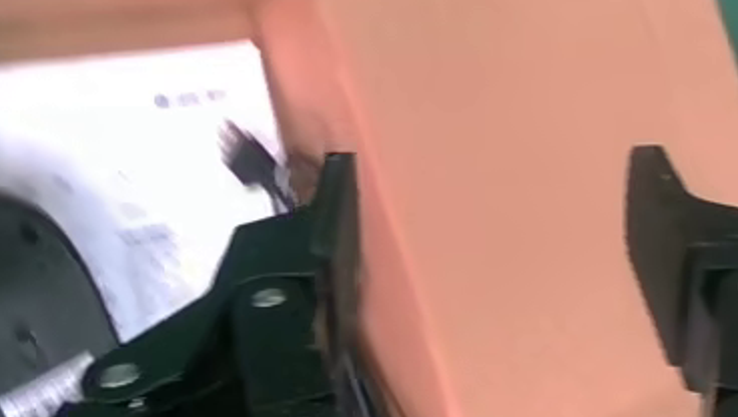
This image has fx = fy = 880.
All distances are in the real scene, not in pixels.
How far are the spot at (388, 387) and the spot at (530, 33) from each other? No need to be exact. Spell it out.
Seventeen centimetres

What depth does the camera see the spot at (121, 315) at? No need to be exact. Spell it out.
Thirty-four centimetres

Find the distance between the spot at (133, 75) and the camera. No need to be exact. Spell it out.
Thirty-six centimetres

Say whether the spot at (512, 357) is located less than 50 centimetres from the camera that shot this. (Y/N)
Y

